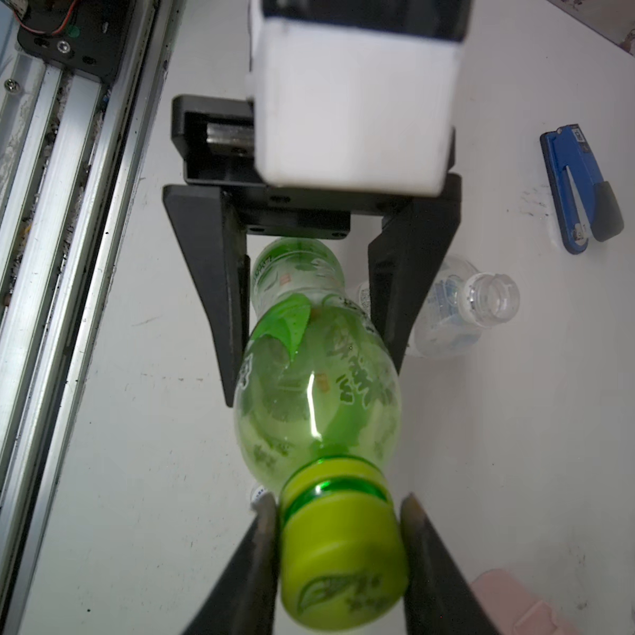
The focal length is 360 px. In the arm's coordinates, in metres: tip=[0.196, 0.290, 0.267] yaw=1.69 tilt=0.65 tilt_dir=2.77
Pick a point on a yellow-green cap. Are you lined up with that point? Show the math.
Yellow-green cap: pixel (342, 556)
Going straight down, the gripper lands at: (336, 518)
Offset right in the image ≈ -0.007 m
Offset up in the image ≈ 0.003 m
Image right, in the arm's axes = (cos(yaw), sin(yaw)) = (cos(1.69), sin(1.69)) = (-0.119, 0.993)
Image up, in the arm's axes = (-sin(yaw), cos(yaw)) = (-0.993, -0.119)
Move = offset right × image right + offset up × image up = -0.007 × (-0.119, 0.993) + 0.003 × (-0.993, -0.119) = (-0.002, -0.007) m
Target = tip + move = (0.196, 0.290) + (-0.002, -0.007) = (0.194, 0.283) m
Distance to move = √((-0.002)² + (-0.007)²) = 0.007 m
Lined up (within 0.02 m)? 0.007 < 0.02, so yes
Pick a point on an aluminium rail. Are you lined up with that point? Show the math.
Aluminium rail: pixel (2, 307)
Going straight down, the gripper lands at: (336, 518)
Offset right in the image ≈ -0.195 m
Offset up in the image ≈ 0.072 m
Image right, in the arm's axes = (cos(yaw), sin(yaw)) = (cos(1.69), sin(1.69)) = (-0.119, 0.993)
Image up, in the arm's axes = (-sin(yaw), cos(yaw)) = (-0.993, -0.119)
Move = offset right × image right + offset up × image up = -0.195 × (-0.119, 0.993) + 0.072 × (-0.993, -0.119) = (-0.048, -0.202) m
Target = tip + move = (0.196, 0.290) + (-0.048, -0.202) = (0.148, 0.088) m
Distance to move = √((-0.048)² + (-0.202)²) = 0.208 m
Lined up (within 0.02 m)? 0.208 ≥ 0.02, so no
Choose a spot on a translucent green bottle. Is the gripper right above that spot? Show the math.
Translucent green bottle: pixel (317, 384)
Going straight down, the gripper lands at: (336, 518)
Offset right in the image ≈ -0.005 m
Offset up in the image ≈ 0.033 m
Image right, in the arm's axes = (cos(yaw), sin(yaw)) = (cos(1.69), sin(1.69)) = (-0.119, 0.993)
Image up, in the arm's axes = (-sin(yaw), cos(yaw)) = (-0.993, -0.119)
Move = offset right × image right + offset up × image up = -0.005 × (-0.119, 0.993) + 0.033 × (-0.993, -0.119) = (-0.032, -0.009) m
Target = tip + move = (0.196, 0.290) + (-0.032, -0.009) = (0.164, 0.281) m
Distance to move = √((-0.032)² + (-0.009)²) = 0.033 m
Lined up (within 0.02 m)? 0.033 ≥ 0.02, so no
